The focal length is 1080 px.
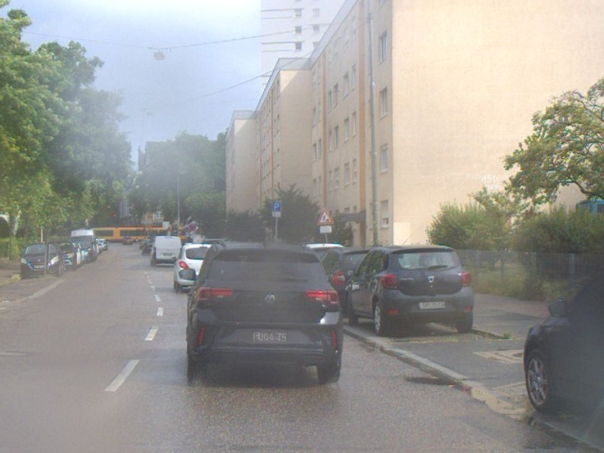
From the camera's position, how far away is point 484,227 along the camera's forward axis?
1497 inches

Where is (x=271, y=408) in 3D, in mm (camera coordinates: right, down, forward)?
(-317, 1803, 11247)

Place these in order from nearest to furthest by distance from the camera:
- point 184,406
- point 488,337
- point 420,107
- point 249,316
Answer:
point 184,406
point 249,316
point 488,337
point 420,107

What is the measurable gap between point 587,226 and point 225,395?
2090 centimetres

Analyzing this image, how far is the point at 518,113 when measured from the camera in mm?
54809

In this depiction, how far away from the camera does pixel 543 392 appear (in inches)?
416

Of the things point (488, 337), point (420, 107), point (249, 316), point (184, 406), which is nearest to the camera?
point (184, 406)

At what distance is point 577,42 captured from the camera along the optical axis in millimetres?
55097

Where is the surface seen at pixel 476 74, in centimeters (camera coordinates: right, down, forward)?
(867, -721, 5463)

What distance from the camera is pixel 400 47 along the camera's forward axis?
178ft

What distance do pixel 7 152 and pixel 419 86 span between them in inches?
959

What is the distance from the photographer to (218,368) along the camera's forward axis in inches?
448

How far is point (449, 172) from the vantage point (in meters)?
54.4

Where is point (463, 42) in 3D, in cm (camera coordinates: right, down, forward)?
(800, -873, 5450)

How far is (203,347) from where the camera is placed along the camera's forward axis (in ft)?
37.8

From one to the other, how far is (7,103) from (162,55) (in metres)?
11.1

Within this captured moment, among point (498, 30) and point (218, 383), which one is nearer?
point (218, 383)

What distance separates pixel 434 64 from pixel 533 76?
501 cm

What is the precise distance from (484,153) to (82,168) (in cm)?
2107

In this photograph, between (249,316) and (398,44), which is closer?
(249,316)

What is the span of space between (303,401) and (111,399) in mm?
1981

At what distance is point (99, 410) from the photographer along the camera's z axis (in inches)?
391

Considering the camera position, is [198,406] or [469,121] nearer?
[198,406]
